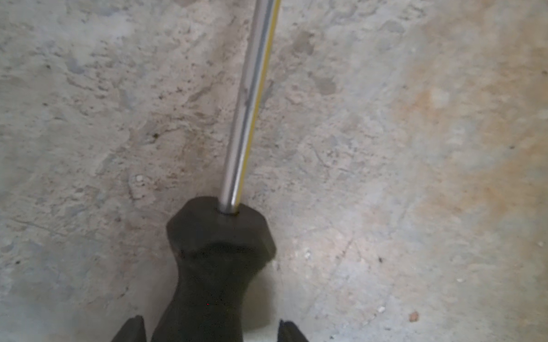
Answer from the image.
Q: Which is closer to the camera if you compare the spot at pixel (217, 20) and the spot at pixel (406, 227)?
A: the spot at pixel (217, 20)
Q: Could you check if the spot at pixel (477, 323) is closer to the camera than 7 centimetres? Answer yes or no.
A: no
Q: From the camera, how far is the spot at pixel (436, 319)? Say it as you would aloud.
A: twelve centimetres
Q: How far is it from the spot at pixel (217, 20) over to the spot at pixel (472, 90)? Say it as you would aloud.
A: eight centimetres
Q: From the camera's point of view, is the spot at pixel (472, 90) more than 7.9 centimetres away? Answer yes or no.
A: yes
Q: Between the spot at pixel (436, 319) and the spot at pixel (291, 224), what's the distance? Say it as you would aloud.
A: six centimetres
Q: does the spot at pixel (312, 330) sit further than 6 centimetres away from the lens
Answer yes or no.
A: yes
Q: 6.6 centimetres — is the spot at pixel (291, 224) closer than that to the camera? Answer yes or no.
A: no
